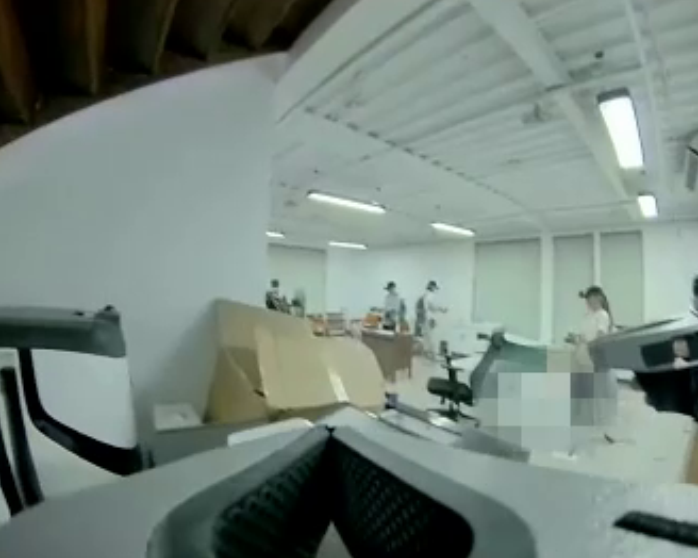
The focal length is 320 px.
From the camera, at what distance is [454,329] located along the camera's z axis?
5.62 m

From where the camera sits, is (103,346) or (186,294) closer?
(103,346)

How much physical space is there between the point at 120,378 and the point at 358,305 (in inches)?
204.49

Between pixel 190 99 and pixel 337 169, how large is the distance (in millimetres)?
2351

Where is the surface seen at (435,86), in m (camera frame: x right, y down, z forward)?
(0.604, -1.308, 1.969)

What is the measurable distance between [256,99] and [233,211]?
2.041 feet

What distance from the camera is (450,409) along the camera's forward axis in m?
3.27

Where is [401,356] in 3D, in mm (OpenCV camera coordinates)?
(833, 1231, 5004)

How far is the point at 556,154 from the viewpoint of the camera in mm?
2795

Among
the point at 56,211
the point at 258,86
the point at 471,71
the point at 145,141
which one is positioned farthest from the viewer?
the point at 471,71

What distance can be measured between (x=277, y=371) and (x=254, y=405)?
0.12 m

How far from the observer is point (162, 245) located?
1.25 metres

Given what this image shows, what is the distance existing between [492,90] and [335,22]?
133.4cm

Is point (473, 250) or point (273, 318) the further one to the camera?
point (473, 250)

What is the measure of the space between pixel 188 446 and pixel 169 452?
4.7 centimetres

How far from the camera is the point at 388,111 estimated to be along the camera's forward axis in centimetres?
233.4

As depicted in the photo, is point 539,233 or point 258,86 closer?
point 258,86

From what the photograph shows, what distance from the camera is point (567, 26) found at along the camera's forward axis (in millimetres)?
1254

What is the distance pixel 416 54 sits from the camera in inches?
65.63

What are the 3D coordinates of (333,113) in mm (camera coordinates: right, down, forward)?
(-114, -1320, 2385)

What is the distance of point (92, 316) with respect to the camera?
32.66 inches

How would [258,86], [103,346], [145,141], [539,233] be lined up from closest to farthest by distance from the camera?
[103,346]
[145,141]
[258,86]
[539,233]

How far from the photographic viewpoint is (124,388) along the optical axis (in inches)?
31.69
